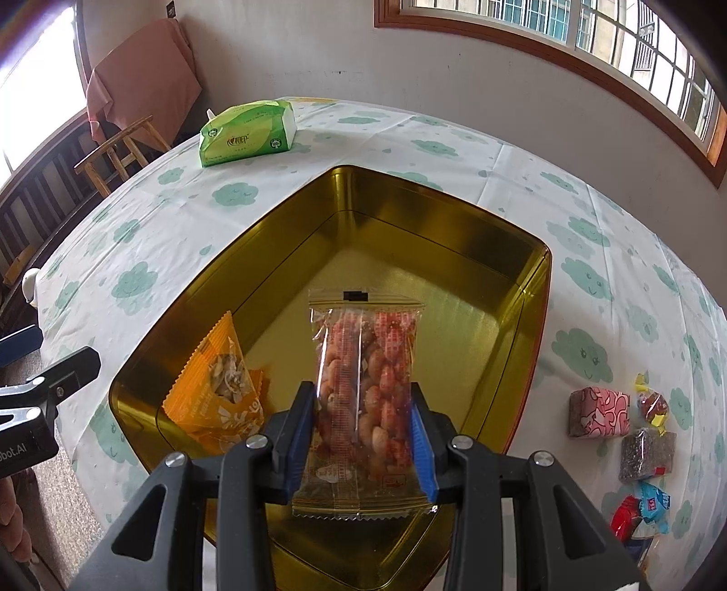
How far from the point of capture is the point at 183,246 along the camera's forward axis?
0.752ft

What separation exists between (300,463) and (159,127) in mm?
2260

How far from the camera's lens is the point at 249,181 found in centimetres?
28.6

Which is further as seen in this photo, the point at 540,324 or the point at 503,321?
the point at 503,321

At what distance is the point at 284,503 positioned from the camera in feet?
0.209

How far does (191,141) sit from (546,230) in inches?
24.45

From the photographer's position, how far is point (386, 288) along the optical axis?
0.195 m

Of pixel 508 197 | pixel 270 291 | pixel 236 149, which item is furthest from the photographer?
pixel 236 149

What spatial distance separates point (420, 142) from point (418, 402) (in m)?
0.374

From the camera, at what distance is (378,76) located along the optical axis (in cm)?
87.3

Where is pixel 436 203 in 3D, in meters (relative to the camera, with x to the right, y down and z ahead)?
(0.057, -0.080, 0.186)

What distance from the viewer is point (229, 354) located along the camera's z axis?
5.06 inches

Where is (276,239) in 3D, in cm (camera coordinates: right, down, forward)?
(-5.7, -5.3, 18.7)

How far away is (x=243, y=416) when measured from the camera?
121 mm

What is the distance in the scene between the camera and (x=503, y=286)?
7.71 inches

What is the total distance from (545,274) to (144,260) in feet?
1.142

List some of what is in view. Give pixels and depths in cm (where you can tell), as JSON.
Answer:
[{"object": "wooden stool", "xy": [131, 148]}, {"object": "green tissue pack", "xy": [248, 132], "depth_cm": 29.1}, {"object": "gold-lined red tin", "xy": [523, 273], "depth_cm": 18.1}, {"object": "orange snack packet", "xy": [218, 400], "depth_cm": 11.1}, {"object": "dark block", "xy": [648, 455]}, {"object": "pink block", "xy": [600, 412]}]

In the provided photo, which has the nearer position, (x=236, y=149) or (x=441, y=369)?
(x=441, y=369)
